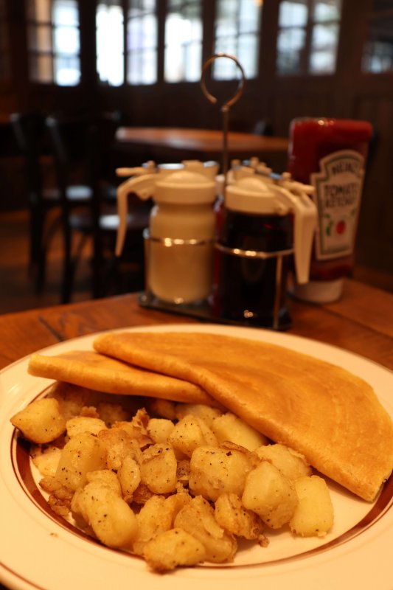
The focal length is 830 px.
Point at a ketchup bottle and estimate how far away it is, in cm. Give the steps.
Pixel: (331, 197)
Edge pixels: (329, 300), (331, 119)
Size in pixels = sqrt((331 - 329)^2 + (300 - 119)^2) = 181 px
Actual size: about 16.6 cm
Distance = focal length * actual size / size in pixels = 830 * 16.6 / 181 = 76.1 cm
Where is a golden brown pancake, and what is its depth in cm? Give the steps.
Pixel: (113, 377)
Edge pixels: (29, 359), (214, 402)
Size in pixels = sqrt((214 - 29)^2 + (402 - 359)^2) = 190 px
Actual size: about 12.8 cm
Distance = focal length * actual size / size in pixels = 830 * 12.8 / 190 = 55.9 cm
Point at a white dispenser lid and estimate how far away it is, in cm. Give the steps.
Pixel: (278, 204)
Edge pixels: (240, 170), (312, 244)
Size in pixels = sqrt((312 - 240)^2 + (244 - 170)^2) = 103 px
Actual size: about 8.6 cm
Distance = focal length * actual size / size in pixels = 830 * 8.6 / 103 = 69.3 cm
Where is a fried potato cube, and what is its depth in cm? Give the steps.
Pixel: (270, 495)
Edge pixels: (255, 467), (284, 523)
Size in pixels = sqrt((284 - 255)^2 + (523 - 467)^2) = 63 px
Actual size: about 3.7 cm
Distance = focal length * actual size / size in pixels = 830 * 3.7 / 63 = 48.7 cm
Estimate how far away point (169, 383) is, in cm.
55.8
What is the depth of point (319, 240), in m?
0.77
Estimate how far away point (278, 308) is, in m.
0.72
